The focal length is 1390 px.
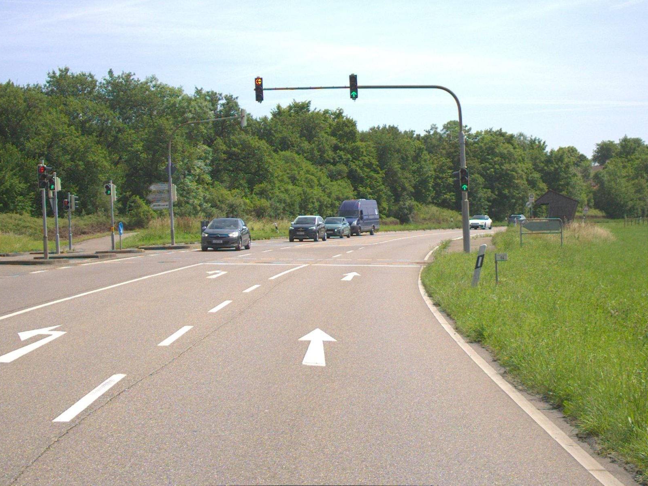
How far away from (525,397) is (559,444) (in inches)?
97.1

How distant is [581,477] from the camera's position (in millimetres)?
8406

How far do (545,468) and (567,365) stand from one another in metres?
4.14

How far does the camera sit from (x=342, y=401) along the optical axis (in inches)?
461

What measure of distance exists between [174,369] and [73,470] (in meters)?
5.54

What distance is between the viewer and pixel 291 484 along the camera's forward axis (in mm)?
8032

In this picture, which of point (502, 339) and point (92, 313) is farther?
point (92, 313)

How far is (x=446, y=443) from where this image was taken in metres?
9.66

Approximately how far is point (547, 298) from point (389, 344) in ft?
16.6

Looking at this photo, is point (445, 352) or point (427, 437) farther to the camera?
point (445, 352)

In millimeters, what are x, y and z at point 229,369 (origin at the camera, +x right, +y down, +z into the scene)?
(-957, 1274, 13996)

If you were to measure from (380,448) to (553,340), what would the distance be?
6470 millimetres

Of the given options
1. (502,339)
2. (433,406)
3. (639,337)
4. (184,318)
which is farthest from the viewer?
(184,318)

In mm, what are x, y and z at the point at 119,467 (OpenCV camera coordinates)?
(-1260, 1377, 8543)

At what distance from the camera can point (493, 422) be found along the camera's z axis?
35.1 feet

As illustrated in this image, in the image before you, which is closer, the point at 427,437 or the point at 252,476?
the point at 252,476

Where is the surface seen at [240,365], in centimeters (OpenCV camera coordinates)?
(-88, 127, 1450)

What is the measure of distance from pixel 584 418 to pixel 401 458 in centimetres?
215

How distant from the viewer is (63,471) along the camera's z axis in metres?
8.41

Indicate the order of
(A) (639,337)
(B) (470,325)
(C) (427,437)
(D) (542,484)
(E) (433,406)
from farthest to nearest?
(B) (470,325), (A) (639,337), (E) (433,406), (C) (427,437), (D) (542,484)

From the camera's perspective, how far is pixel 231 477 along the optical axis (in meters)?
8.22

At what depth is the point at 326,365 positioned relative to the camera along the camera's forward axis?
14.5 metres

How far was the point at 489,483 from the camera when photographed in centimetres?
814
